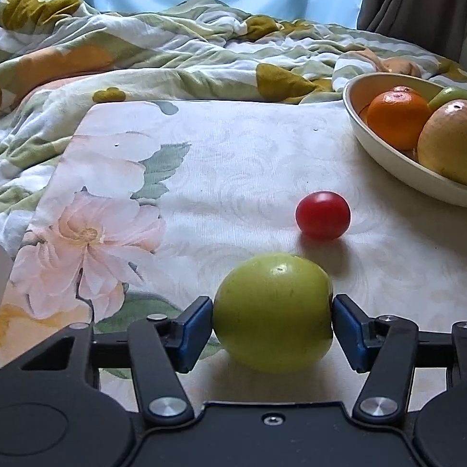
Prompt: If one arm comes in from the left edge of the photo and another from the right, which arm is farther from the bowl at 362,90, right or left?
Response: left

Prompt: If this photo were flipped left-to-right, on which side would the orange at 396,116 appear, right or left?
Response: left

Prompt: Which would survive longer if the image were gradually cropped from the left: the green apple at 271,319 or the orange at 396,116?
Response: the orange

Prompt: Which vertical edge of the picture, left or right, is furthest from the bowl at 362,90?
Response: left

